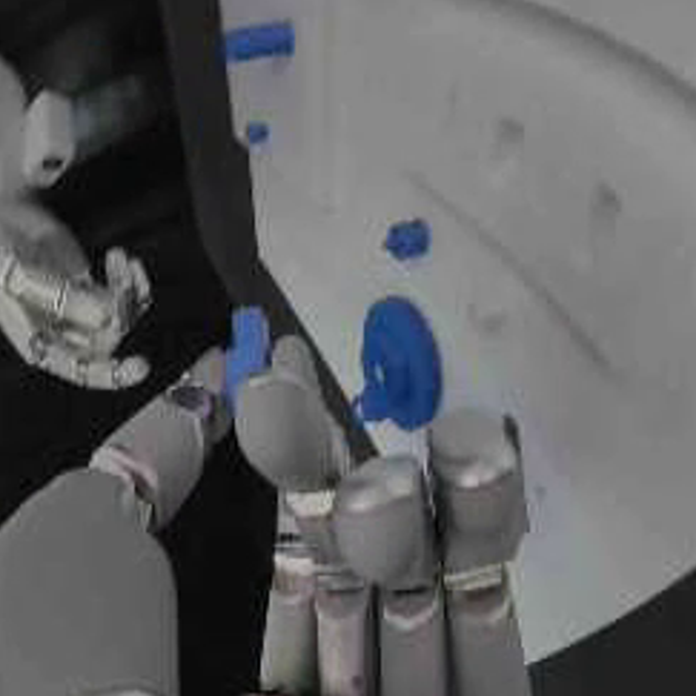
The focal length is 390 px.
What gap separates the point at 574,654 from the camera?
149mm

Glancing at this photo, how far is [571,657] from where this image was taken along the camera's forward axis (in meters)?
0.15

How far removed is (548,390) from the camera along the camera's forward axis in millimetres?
141

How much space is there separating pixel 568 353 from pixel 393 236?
0.274ft

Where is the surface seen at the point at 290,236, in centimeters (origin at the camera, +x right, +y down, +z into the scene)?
(-4.6, -7.6, 33.0)

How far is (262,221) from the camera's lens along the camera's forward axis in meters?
0.38

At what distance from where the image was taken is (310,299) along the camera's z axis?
33.2cm

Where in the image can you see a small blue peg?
(247, 348)

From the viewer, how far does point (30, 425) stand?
0.73 meters

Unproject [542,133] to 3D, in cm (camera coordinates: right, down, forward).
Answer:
(6.0, -5.4, 11.1)

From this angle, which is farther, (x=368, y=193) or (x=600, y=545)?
(x=368, y=193)

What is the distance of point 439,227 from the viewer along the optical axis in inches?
6.85

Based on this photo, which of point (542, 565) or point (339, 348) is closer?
point (542, 565)

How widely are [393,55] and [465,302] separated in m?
0.09

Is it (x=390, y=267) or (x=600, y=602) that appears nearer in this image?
(x=600, y=602)

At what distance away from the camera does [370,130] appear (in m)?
0.19

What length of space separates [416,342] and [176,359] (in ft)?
2.59

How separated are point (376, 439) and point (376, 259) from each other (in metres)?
0.10
